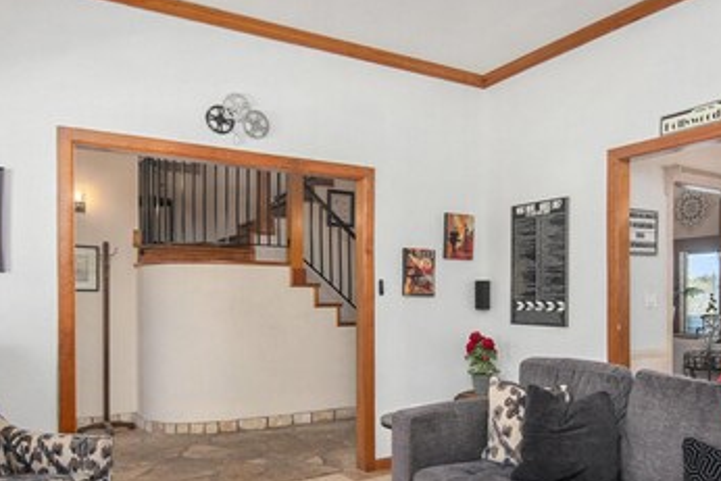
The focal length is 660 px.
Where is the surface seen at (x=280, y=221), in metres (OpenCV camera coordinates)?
(-0.88, -0.20, 7.74)

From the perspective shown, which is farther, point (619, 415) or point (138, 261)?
point (138, 261)

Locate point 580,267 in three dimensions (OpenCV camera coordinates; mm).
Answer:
(1494, 183, 4284)

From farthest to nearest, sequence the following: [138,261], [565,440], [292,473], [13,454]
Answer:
[138,261] > [292,473] > [13,454] > [565,440]

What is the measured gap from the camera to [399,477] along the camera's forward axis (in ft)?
9.96

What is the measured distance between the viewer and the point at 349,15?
167 inches

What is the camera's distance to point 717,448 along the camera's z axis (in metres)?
2.20

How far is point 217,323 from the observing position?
20.1 ft

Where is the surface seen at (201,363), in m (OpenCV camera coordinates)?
(-1.39, 1.11, 6.04)

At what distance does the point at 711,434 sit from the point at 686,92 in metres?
2.14

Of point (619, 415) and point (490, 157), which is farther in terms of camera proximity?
point (490, 157)

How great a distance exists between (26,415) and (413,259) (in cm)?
258

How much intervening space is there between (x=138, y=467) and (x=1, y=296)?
1822 millimetres

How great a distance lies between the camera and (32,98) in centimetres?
385

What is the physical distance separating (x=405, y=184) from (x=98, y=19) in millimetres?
2184

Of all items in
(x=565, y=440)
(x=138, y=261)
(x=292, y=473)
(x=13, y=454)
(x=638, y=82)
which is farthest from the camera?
(x=138, y=261)

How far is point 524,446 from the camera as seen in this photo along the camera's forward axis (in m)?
2.70

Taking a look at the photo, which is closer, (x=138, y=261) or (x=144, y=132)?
(x=144, y=132)

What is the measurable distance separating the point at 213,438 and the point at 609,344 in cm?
352

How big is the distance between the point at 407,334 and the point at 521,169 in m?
1.51

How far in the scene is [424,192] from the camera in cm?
499

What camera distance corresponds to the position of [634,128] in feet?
12.9

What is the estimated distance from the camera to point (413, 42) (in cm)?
463
